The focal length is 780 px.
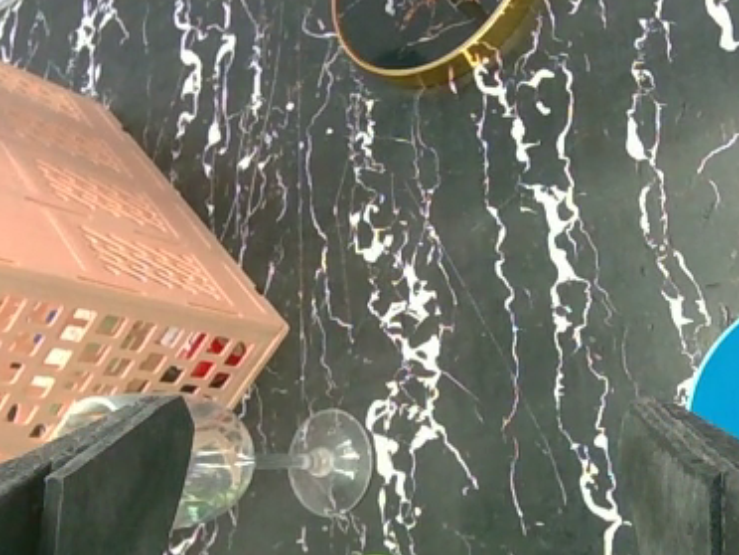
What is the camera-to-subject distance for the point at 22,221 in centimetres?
44.3

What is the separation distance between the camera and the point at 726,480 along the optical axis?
96mm

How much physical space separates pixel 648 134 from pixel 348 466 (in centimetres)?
27.0

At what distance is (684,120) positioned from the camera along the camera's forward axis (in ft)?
1.354

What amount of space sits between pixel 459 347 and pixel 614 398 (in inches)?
3.99

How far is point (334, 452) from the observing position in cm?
50.6

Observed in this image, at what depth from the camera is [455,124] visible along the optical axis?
0.504 meters

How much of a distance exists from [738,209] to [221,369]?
339 millimetres

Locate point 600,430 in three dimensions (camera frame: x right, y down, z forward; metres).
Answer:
(0.124, 0.082, 0.405)

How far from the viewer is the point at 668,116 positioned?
16.49 inches

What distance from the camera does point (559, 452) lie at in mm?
416

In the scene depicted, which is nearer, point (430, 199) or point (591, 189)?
point (591, 189)

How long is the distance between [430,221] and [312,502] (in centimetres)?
19.7

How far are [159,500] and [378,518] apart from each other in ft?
1.175

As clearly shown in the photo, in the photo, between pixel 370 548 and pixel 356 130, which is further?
pixel 356 130

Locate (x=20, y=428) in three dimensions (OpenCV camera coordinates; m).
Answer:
(-0.200, 0.088, 0.464)

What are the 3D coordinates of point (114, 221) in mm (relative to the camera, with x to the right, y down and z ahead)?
(-164, -35, 525)

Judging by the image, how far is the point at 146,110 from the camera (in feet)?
2.315

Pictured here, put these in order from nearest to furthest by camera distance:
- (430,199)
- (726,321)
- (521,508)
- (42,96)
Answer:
(726,321)
(521,508)
(430,199)
(42,96)

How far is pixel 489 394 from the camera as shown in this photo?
1.472 ft

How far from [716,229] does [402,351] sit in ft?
0.659

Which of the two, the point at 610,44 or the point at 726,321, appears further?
the point at 610,44

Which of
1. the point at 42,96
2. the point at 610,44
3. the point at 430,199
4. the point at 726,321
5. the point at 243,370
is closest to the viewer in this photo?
the point at 726,321
